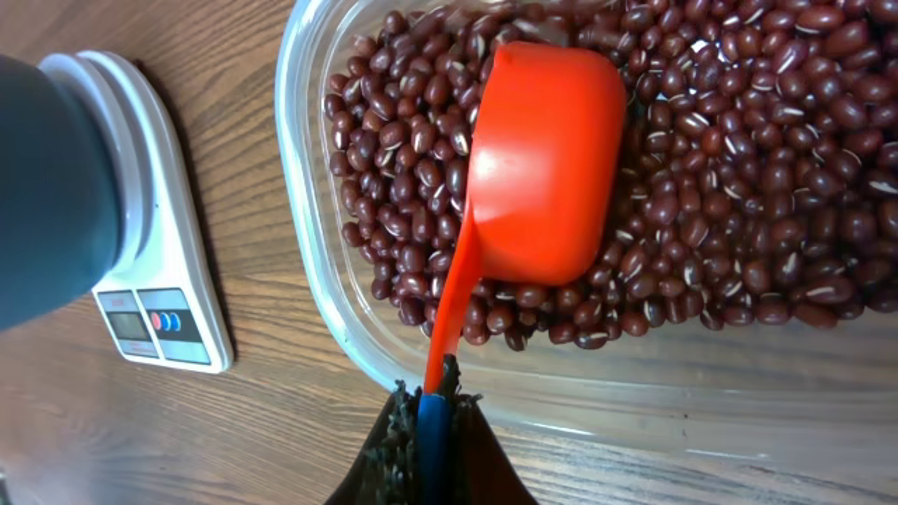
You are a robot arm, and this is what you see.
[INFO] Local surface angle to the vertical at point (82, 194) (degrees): 18
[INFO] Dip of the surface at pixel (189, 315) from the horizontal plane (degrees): 6
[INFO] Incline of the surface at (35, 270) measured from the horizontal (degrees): 72
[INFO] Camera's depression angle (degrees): 55
